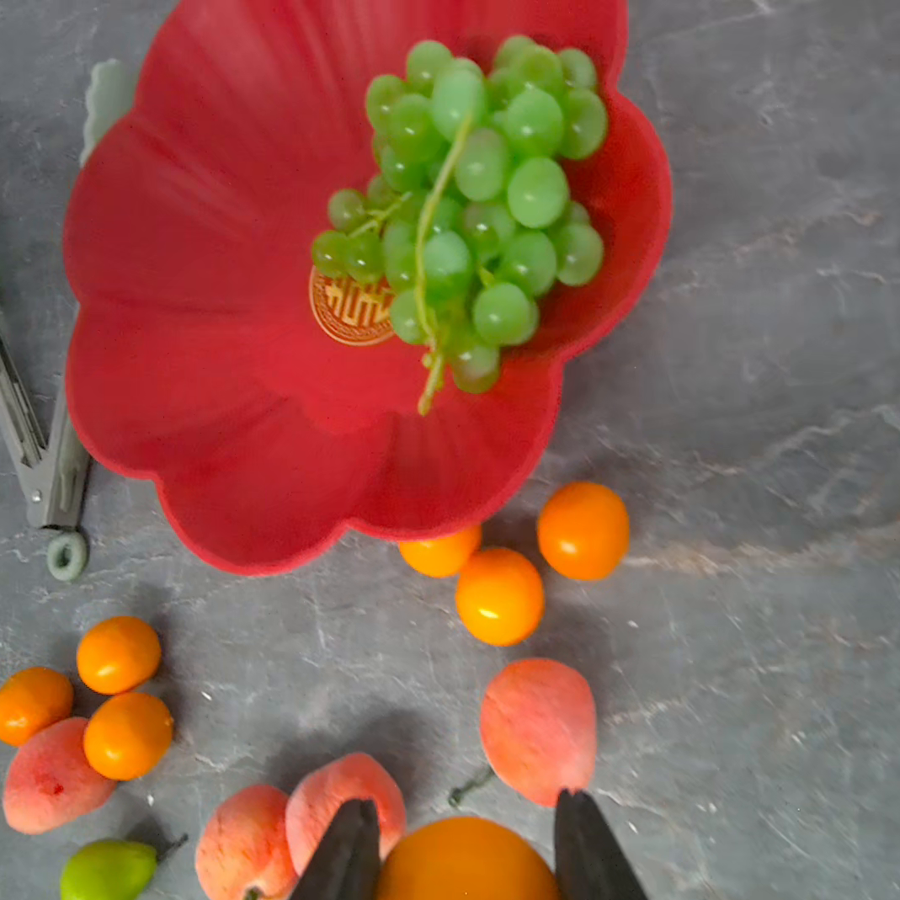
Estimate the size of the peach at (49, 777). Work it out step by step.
True size: about 3.8 cm
Opposite edges: (32, 737), (69, 821)
Size in pixels = sqrt((69 - 32)^2 + (821 - 737)^2) = 92 px
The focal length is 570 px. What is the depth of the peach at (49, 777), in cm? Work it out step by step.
Distance = focal length * true size / size in pixels = 570 * 3.8 / 92 = 23.5 cm
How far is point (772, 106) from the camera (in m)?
0.218
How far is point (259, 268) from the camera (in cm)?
27.9
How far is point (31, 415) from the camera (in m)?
0.310
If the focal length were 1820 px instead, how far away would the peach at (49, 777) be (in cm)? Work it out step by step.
Distance = focal length * true size / size in pixels = 1820 * 3.8 / 92 = 75.2 cm
